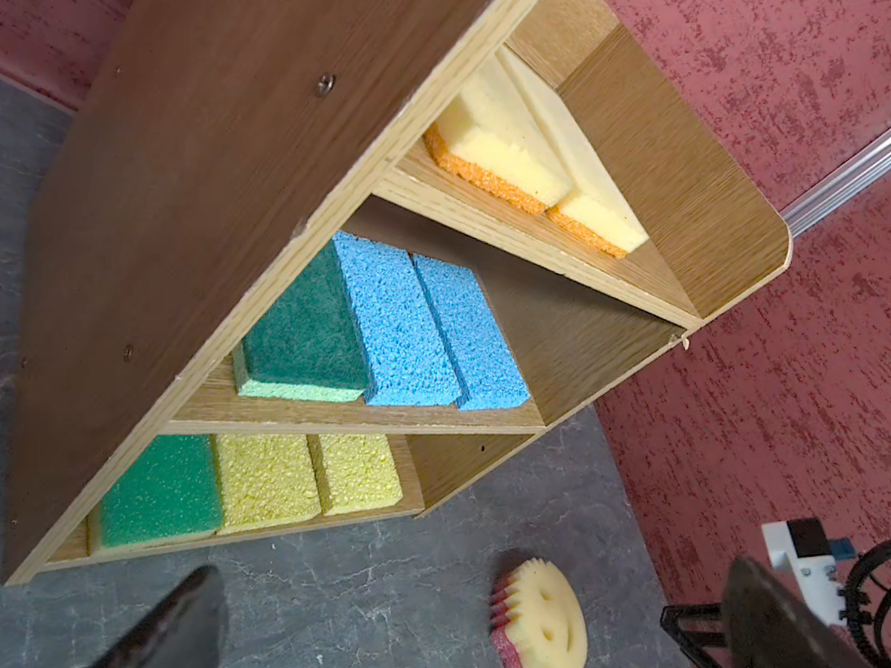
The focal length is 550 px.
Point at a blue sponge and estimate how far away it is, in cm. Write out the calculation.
Location: (494, 388)
Opposite edges: (451, 264), (496, 408)
Apparent span = sqrt((496 - 451)^2 + (408 - 264)^2) = 151 px
True span ≈ 12.2 cm
Depth = focal length * true span / apparent span = 550 * 12.2 / 151 = 44.4 cm
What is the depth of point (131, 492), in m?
0.33
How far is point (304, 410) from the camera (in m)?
0.29
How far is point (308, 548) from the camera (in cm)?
43.7
